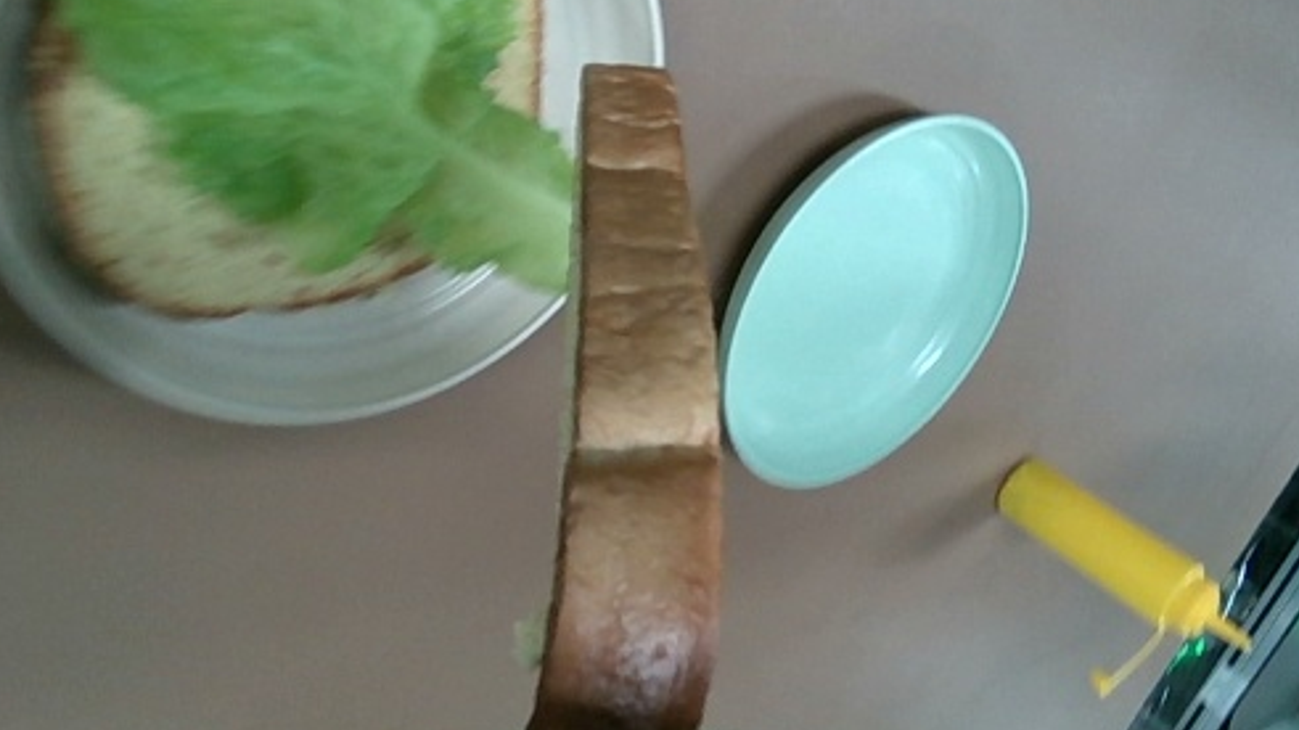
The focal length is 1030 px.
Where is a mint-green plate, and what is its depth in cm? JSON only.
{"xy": [877, 297], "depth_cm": 52.7}
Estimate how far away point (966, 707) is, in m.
0.924
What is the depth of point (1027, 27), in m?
0.506
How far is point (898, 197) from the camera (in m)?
0.495
